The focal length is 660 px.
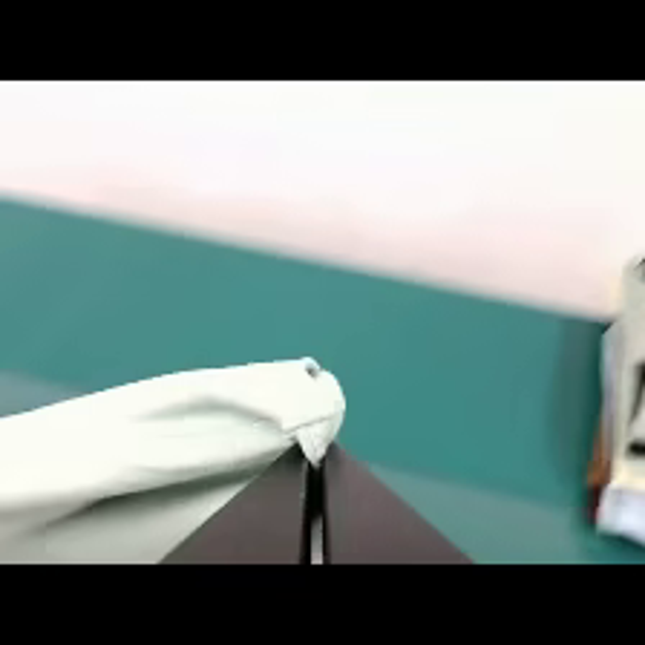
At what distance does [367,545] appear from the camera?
0.364 feet

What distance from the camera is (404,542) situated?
112 millimetres

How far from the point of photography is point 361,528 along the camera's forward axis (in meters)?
0.118

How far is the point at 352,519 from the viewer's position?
12.2 centimetres

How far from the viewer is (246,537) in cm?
11.2

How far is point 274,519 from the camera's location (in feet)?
0.391

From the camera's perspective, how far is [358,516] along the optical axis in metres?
0.123
